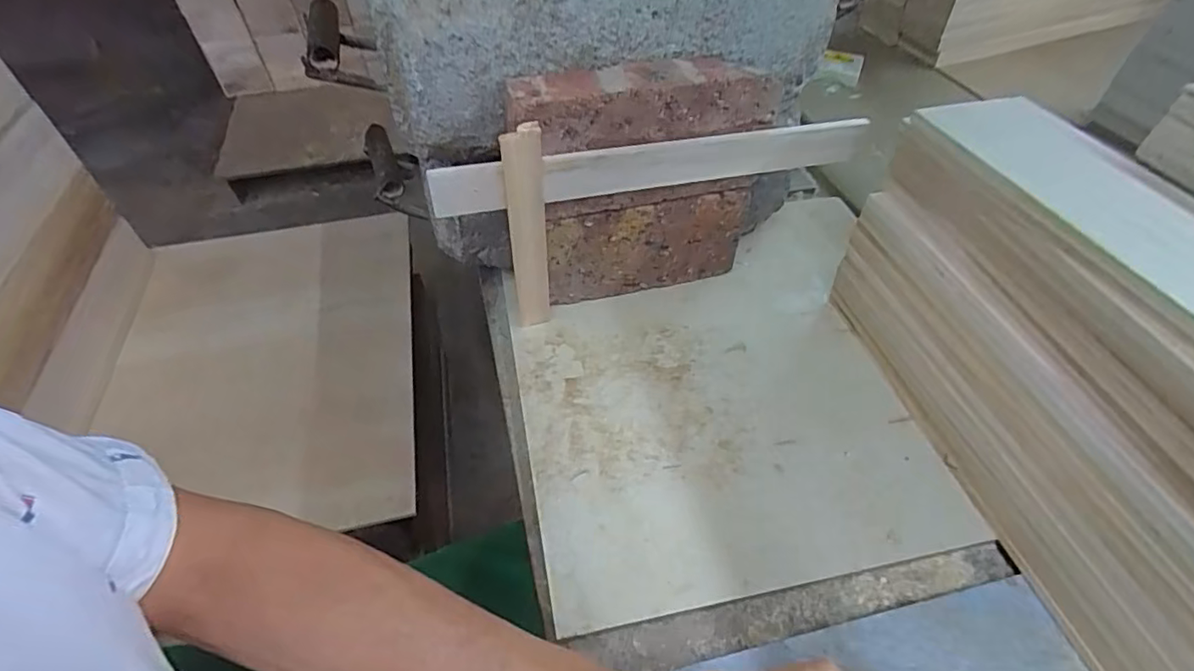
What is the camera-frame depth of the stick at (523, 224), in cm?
44.5
